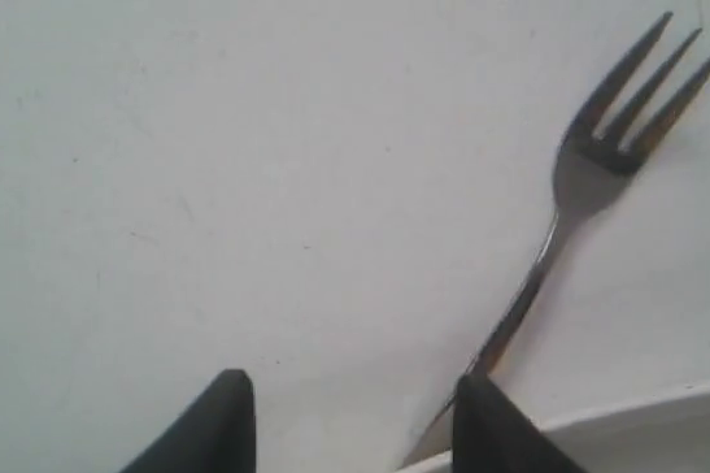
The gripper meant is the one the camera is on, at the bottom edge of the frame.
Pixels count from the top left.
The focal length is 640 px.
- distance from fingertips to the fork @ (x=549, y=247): 8 centimeters
